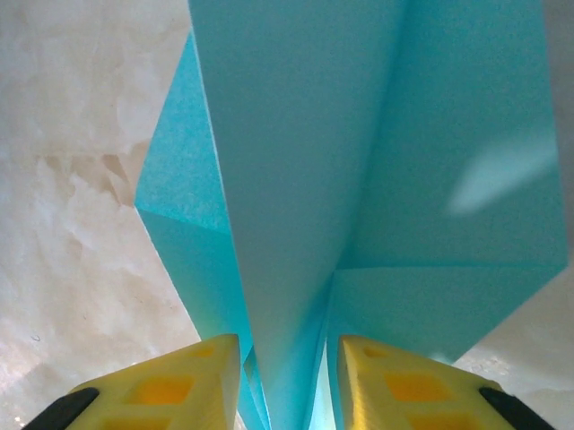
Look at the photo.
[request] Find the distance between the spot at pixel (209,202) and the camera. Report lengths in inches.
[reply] 3.7
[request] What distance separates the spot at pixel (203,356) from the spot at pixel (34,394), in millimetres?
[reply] 196
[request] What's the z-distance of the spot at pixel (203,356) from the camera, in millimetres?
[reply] 77
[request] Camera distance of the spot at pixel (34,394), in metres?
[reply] 0.205
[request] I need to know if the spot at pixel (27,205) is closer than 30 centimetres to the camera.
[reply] yes
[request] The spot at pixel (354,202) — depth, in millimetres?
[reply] 97
